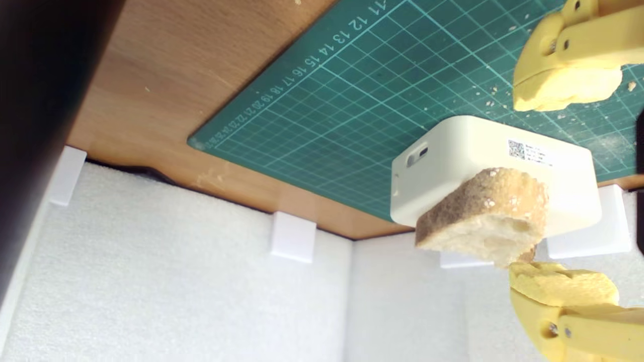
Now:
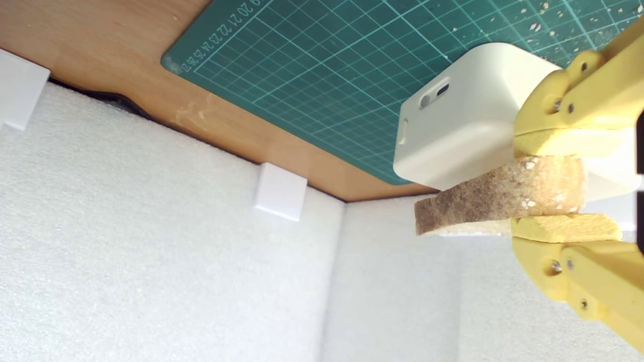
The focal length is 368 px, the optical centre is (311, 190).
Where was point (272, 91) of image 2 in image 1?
[282, 157]
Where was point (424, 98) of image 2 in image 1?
[409, 157]
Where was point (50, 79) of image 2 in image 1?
[87, 159]
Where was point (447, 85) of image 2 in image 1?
[426, 148]
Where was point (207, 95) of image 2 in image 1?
[225, 163]
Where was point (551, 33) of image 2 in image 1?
[504, 106]
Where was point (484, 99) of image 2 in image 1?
[455, 162]
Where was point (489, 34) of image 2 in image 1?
[454, 110]
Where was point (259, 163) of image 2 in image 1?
[272, 212]
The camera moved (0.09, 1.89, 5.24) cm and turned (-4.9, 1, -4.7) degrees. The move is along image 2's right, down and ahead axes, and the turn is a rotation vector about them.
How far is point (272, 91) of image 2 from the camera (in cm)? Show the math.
Same point in image 1: (282, 157)
Lens distortion: small
Corrected for the turn = (282, 157) rotated by (4.9, -1, 4.7) degrees = (279, 122)
Disparity in y = 122 − 91 = 31 px
Pixels from centre = 122 − 190 = -68 px
Depth = (focal length × move down − pixels from centre × move ahead) / disparity = (368 × 1.89 − (-68) × 5.24) / 31 = (695.52 − (-356.32)) / 31 = 1051.84 / 31 = 33.9 cm
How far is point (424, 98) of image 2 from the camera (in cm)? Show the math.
Same point in image 1: (409, 157)
Lens distortion: small
Corrected for the turn = (409, 157) rotated by (4.9, -1, 4.7) degrees = (407, 133)
Disparity in y = 133 − 98 = 35 px
Pixels from centre = 133 − 190 = -57 px
Depth = (focal length × move down − pixels from centre × move ahead) / disparity = (368 × 1.89 − (-57) × 5.24) / 35 = (695.52 − (-298.68)) / 35 = 994.2 / 35 = 28.4 cm
